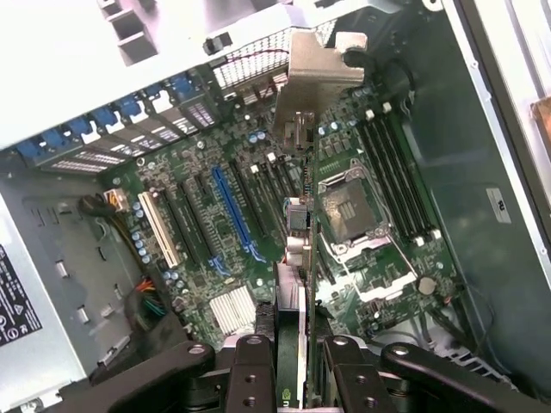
In camera coordinates, the spot at pixel 526,97 has a depth of 40.0 centimeters.
The spot at pixel 466,181 lies at a distance from the processor socket seen at 353,207 of about 11.6 centimeters.
Along the camera's viewing axis, the processor socket seen at 353,207 is 37.6 centimeters out.
In the real scene, the spot at pixel 67,392 and the spot at pixel 330,300 are separated by 25.6 centimeters, point to point.
The camera sees the spot at pixel 358,243 at a depth of 37.4 centimeters.
The spot at pixel 251,369 lies at roughly 8.8 centimeters from the camera.
Looking through the camera, the spot at pixel 67,392 is about 23.3 centimeters away.
The z-distance from the camera to the spot at pixel 466,181 is 29.8 centimeters.
